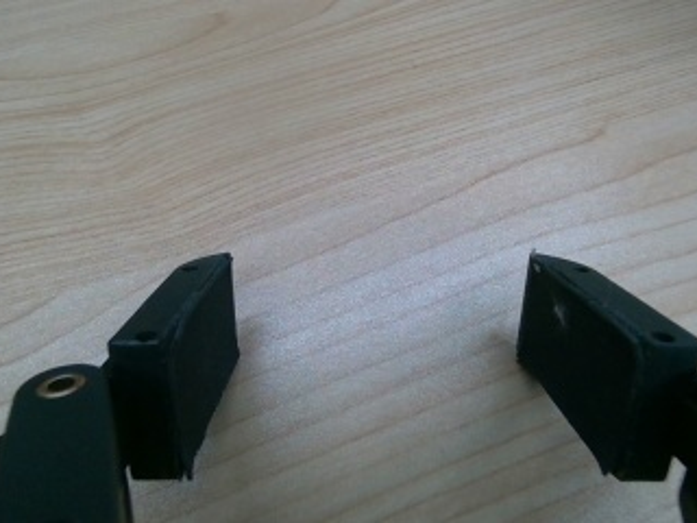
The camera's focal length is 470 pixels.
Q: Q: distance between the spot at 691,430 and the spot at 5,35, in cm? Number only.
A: 22.1
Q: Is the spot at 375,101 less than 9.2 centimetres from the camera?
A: No.
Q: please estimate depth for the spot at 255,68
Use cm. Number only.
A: 15.7
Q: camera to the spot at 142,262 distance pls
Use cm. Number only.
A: 12.1
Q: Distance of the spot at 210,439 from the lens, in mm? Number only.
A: 103
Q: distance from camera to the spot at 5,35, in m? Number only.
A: 0.163
